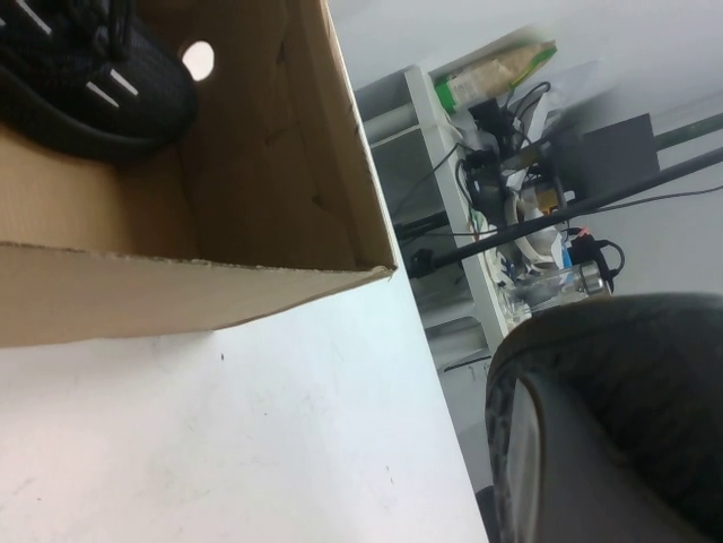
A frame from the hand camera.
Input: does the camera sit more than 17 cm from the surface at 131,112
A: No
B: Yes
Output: B: Yes
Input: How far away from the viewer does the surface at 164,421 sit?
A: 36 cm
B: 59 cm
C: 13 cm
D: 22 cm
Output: A: 36 cm
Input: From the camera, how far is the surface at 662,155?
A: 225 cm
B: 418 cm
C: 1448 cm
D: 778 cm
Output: A: 225 cm
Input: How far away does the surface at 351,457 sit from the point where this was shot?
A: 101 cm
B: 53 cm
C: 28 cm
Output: B: 53 cm
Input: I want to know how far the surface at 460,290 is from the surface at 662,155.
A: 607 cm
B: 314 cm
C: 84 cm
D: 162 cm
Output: C: 84 cm
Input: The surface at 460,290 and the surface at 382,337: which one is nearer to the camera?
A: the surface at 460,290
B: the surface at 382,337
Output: B: the surface at 382,337
